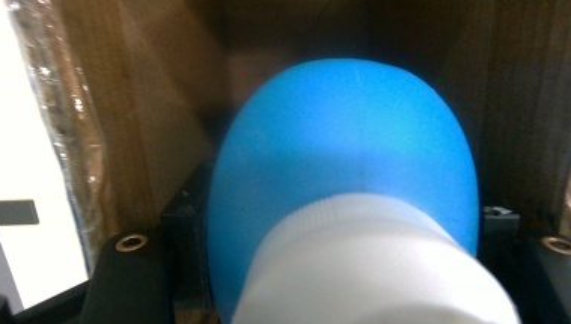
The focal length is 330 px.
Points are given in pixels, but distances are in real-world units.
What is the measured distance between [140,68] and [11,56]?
0.702 feet

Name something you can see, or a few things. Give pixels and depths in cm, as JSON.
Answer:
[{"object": "box", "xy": [158, 89], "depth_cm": 9.8}]

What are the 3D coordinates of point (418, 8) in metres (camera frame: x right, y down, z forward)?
(0.053, -0.061, 0.128)

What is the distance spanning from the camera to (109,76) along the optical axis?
0.237 feet

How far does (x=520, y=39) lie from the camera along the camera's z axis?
0.248ft

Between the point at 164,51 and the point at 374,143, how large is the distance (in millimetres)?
74

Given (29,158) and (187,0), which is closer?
(187,0)

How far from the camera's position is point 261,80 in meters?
0.214

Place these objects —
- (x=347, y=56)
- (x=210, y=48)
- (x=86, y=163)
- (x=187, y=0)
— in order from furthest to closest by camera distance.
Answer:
(x=347, y=56) → (x=210, y=48) → (x=187, y=0) → (x=86, y=163)

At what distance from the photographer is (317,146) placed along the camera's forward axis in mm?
71

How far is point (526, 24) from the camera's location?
0.240 feet

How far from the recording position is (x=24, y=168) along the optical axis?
0.254 meters

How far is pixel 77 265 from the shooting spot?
0.912ft

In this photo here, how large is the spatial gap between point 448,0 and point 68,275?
0.332 metres

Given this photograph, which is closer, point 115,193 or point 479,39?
point 115,193

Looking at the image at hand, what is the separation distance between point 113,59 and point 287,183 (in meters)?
0.048

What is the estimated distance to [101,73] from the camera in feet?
0.228

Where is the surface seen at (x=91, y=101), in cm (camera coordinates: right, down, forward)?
(-3.9, -1.2, 6.5)
